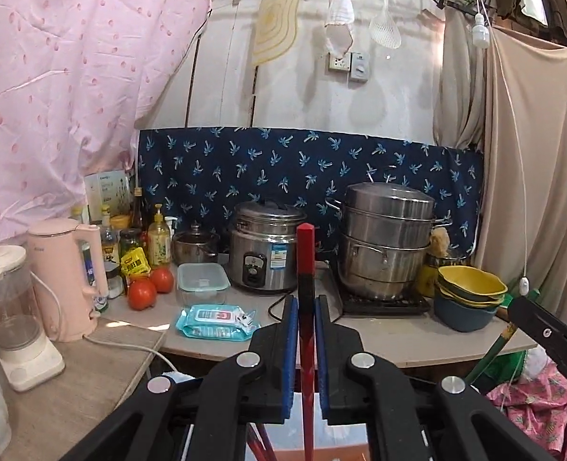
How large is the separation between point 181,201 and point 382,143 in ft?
2.772

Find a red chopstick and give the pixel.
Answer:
(306, 279)

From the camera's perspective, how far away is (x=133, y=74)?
32.19 inches

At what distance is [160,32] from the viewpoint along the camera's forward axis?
2.829ft

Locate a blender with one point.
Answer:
[11, 312]

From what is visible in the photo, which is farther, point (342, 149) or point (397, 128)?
point (397, 128)

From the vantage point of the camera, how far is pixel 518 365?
669 mm

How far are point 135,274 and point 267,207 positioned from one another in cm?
48.1

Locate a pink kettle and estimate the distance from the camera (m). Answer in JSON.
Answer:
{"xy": [63, 275], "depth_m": 0.462}

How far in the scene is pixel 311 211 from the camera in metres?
1.134

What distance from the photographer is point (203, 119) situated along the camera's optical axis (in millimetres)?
1150

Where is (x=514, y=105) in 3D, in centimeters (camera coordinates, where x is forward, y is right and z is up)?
(83.2, 93.5, 51.4)

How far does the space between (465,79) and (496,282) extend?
2.762 ft

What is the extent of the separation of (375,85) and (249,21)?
62.8 centimetres

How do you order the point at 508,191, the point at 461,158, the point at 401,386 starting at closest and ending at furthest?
the point at 401,386, the point at 508,191, the point at 461,158

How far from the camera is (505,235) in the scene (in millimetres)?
950

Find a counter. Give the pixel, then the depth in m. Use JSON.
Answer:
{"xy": [399, 336], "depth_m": 0.701}

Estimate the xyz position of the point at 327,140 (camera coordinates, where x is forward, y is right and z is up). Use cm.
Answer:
(105.1, 16.1, 33.7)

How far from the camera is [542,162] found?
2.775ft

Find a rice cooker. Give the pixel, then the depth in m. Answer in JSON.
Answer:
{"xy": [264, 250], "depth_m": 0.852}

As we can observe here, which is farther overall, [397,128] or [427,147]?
[397,128]

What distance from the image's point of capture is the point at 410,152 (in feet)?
3.449
